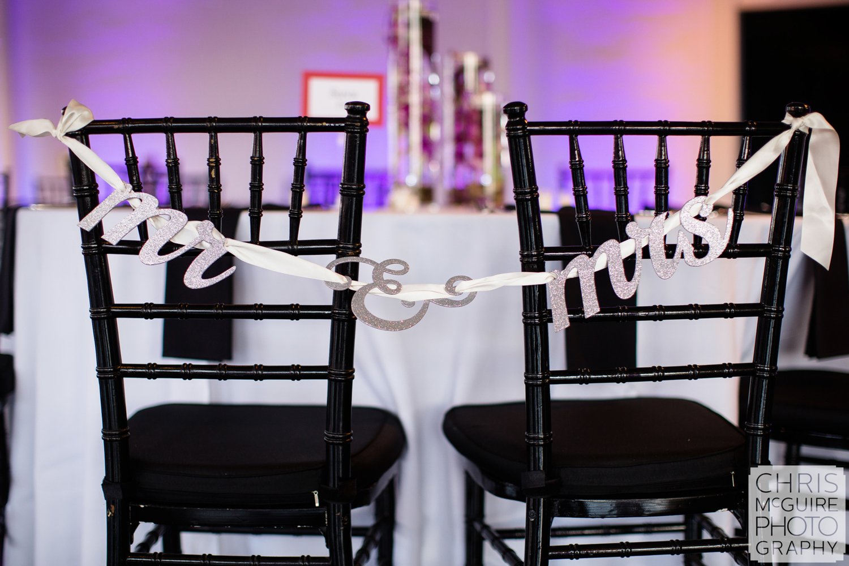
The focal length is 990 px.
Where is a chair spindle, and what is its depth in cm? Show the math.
Pixel: (256, 184)
Endpoints: (254, 243), (258, 117)
Span in pixels = sqrt((258 - 254)^2 + (243 - 117)^2) = 126 px
Physical span ≈ 15.3 cm
Depth = focal length * physical span / span in pixels = 990 * 15.3 / 126 = 120.2 cm
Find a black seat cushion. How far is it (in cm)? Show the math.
Pixel: (608, 445)
Endpoints: (445, 433), (743, 453)
Span in pixels = sqrt((743 - 445)^2 + (453 - 433)^2) = 299 px
Physical span ≈ 40.9 cm
Depth = focal length * physical span / span in pixels = 990 * 40.9 / 299 = 135.4 cm
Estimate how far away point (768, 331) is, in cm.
128.6
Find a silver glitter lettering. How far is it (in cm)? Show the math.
Pixel: (392, 289)
Endpoints: (327, 284), (470, 301)
Span in pixels = sqrt((470 - 327)^2 + (301 - 284)^2) = 144 px
Physical span ≈ 18.3 cm
Depth = focal length * physical span / span in pixels = 990 * 18.3 / 144 = 125.8 cm
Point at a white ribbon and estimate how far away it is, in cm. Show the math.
Pixel: (300, 266)
Endpoints: (14, 130), (828, 207)
Span in pixels = sqrt((828 - 14)^2 + (207 - 130)^2) = 818 px
Physical span ≈ 104.0 cm
Depth = focal length * physical span / span in pixels = 990 * 104.0 / 818 = 125.9 cm
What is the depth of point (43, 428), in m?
1.658
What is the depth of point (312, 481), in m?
1.272
